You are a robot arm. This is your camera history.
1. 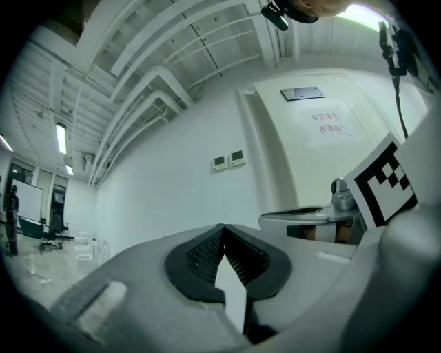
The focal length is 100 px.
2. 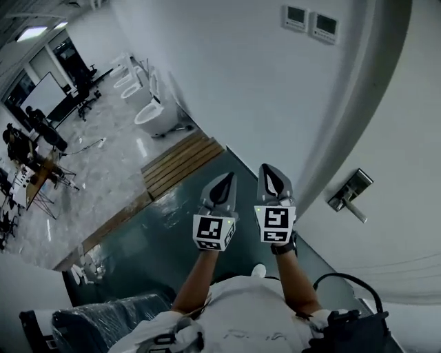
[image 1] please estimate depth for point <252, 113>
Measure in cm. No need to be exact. ~59 centimetres
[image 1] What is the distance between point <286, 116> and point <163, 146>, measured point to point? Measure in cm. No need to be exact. ~100 centimetres
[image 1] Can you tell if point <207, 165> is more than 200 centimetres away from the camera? no
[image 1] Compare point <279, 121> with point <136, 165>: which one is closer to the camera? point <279, 121>
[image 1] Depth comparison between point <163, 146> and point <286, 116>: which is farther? point <163, 146>
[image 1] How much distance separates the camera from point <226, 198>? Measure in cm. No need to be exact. ~53 centimetres
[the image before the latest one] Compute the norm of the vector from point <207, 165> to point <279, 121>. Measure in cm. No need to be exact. ~47 centimetres
